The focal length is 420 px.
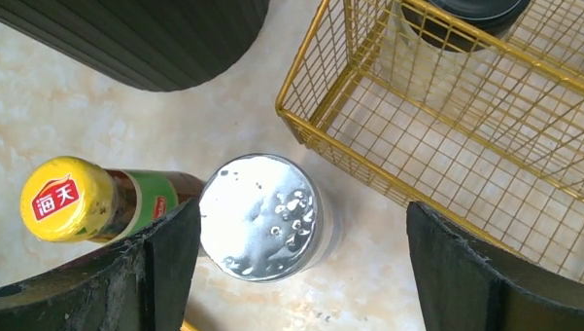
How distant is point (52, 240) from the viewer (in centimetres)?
16.3

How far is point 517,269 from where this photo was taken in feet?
0.28

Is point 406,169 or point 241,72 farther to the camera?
point 241,72

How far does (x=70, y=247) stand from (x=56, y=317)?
337 millimetres

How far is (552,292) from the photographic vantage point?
0.234 ft

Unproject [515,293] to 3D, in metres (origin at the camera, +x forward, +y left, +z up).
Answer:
(0.071, -0.039, -0.022)

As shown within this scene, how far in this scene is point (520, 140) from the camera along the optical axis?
313mm

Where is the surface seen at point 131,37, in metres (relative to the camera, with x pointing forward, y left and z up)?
(0.268, 0.101, 0.081)

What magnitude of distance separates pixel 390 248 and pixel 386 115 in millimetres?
105

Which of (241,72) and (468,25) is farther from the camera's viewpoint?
(241,72)

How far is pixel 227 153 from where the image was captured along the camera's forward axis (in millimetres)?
356

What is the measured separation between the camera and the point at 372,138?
0.34 meters

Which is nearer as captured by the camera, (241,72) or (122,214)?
(122,214)

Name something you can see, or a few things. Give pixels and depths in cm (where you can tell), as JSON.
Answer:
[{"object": "yellow-capped sauce bottle", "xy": [67, 199], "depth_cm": 16.1}, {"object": "silver-lidded shaker jar", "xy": [259, 216], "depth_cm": 18.8}, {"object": "gold wire basket", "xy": [407, 138]}]

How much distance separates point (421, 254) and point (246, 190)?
0.09 meters

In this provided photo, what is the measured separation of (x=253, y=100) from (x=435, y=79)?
0.16 meters

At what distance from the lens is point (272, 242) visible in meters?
0.18

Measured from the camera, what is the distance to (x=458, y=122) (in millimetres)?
321
